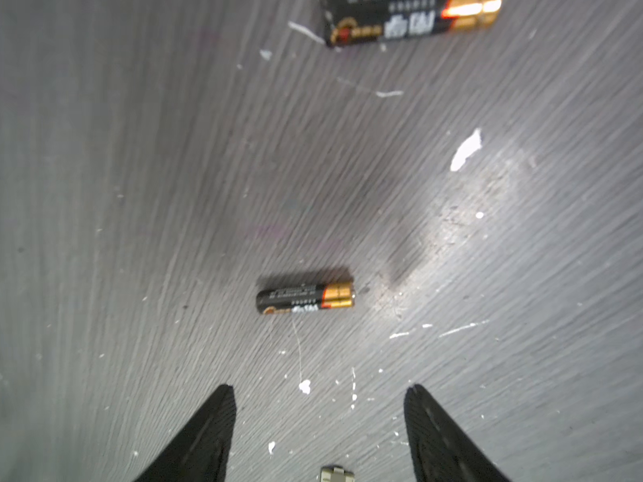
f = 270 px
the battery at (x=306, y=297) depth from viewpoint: 11.4 cm
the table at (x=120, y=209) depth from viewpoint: 11.8 cm
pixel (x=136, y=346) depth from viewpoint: 16.1 cm
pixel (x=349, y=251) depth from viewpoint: 11.1 cm
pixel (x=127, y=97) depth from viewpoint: 9.6 cm
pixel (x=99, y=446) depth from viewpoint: 23.5 cm
